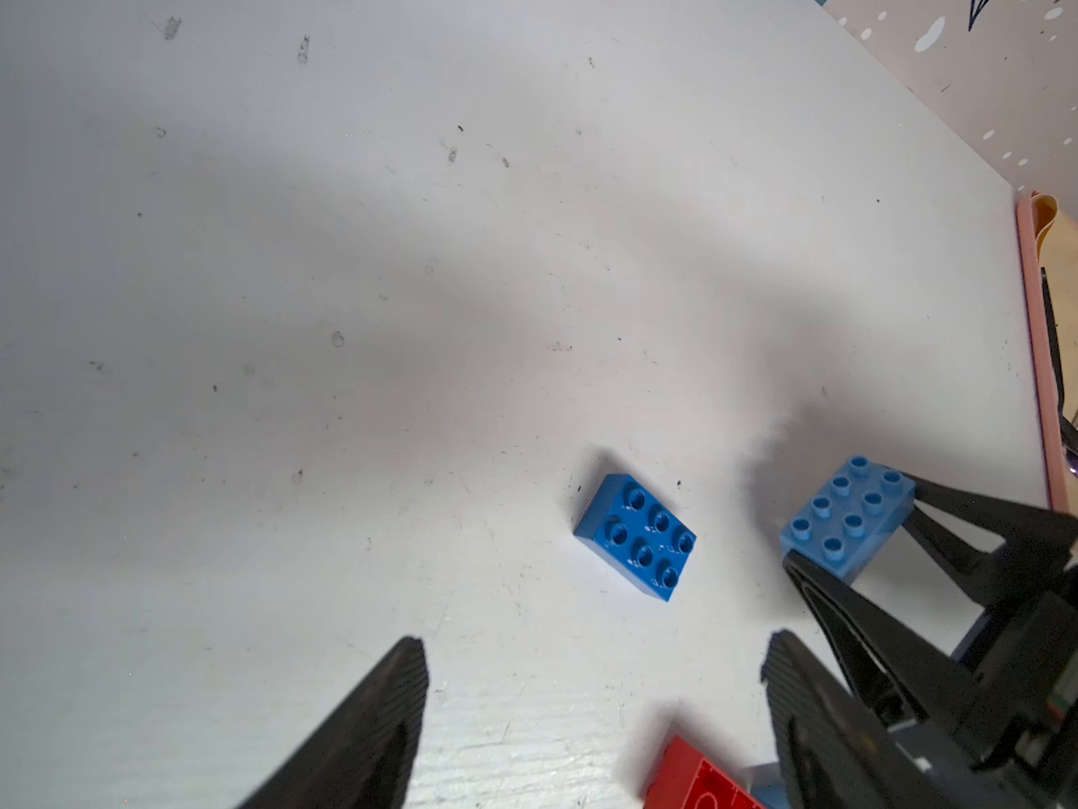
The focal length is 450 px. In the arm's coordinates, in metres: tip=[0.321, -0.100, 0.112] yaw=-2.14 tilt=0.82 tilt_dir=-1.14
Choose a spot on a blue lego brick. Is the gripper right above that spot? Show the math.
Blue lego brick: pixel (627, 529)
Going straight down, the gripper lands at: (465, 576)
Error right in the picture ~ 0.061 m
Error up in the picture ~ 0.015 m
Picture right, in the arm's axes = (cos(yaw), sin(yaw)) = (cos(-2.14), sin(-2.14)) = (-0.539, -0.842)
Picture up, in the arm's axes = (-sin(yaw), cos(yaw)) = (0.842, -0.539)
Move = error right * picture right + error up * picture up = 0.061 * (-0.539, -0.842) + 0.015 * (0.842, -0.539) = (-0.020, -0.059) m
Target = tip + move = (0.321, -0.100) + (-0.020, -0.059) = (0.301, -0.159) m
Distance to move = sqrt((-0.020)**2 + (-0.059)**2) = 0.062 m
Lined up (within 0.02 m)? 0.062 >= 0.02, so no
